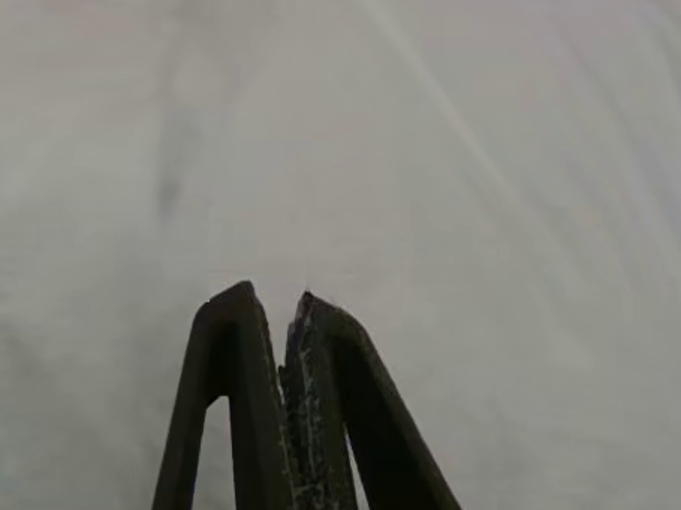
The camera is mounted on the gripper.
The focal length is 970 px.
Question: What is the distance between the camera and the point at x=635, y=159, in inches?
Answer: Around 17.8 in

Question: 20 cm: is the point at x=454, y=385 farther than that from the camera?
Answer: Yes

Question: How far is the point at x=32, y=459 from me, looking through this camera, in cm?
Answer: Around 44.5 cm

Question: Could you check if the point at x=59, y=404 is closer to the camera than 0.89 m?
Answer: Yes

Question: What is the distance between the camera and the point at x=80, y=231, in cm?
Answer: Around 44.8 cm

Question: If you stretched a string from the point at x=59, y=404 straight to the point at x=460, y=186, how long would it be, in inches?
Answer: Around 8.2 in

